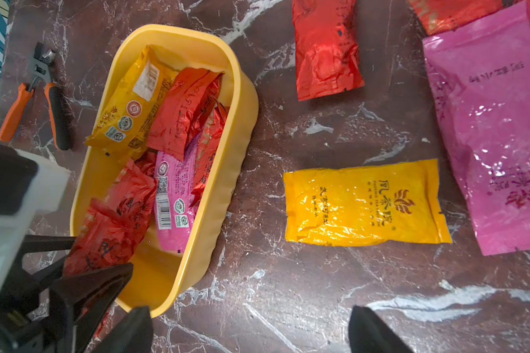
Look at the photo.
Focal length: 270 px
> Tell me which way, left or right, the TCP should go for the pink bag at 507,130.
It's right for the pink bag at 507,130.
> Say which of the orange bag at 363,203 and the yellow-orange storage box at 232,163 is closer to the gripper's fingertips.
The orange bag.
> Shift the hand to face the red bag at 326,41: how much over and up or down? (in m)
Jog 0.061 m right and 0.075 m up.
> gripper cam: up or down to line up with the pink bag at 507,130?
In the picture, up.
> From this vantage point, how far off is the red bag at 326,41? (in m)
Around 0.218 m.
